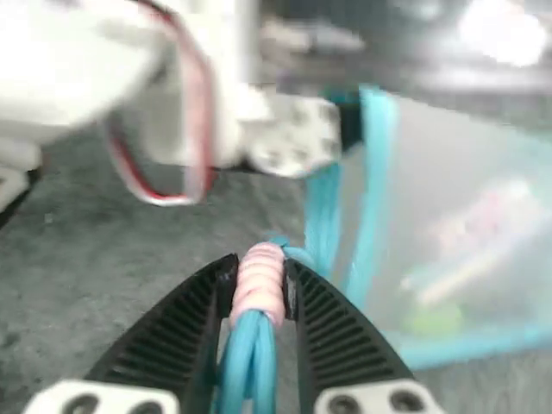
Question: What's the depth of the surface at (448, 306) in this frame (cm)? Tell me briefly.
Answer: I'd say 25.7 cm.

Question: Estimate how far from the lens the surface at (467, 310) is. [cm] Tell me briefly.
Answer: Roughly 26.2 cm.

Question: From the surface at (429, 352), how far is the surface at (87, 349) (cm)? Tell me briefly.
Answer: Estimated: 20.4 cm.

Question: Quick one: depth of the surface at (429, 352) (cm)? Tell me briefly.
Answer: 25.2 cm from the camera.

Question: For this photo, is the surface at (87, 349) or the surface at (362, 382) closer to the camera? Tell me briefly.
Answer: That would be the surface at (362, 382).

